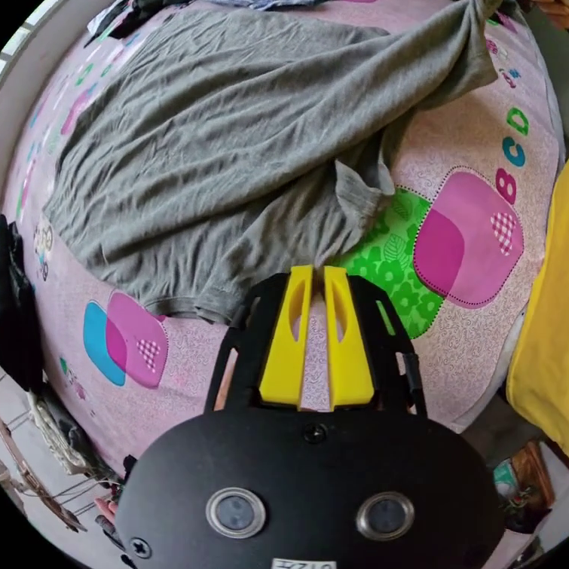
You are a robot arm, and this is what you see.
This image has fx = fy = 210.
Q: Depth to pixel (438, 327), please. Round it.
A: It's about 21 cm away.
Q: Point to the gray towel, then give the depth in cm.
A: (230, 132), 23 cm
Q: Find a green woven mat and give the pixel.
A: I can't spot any green woven mat.
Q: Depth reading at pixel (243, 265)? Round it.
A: Pixel (243, 265) sits about 25 cm away.
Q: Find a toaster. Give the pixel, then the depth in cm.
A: There isn't a toaster in this view.
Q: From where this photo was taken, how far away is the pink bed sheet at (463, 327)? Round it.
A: The pink bed sheet at (463, 327) sits about 21 cm away.
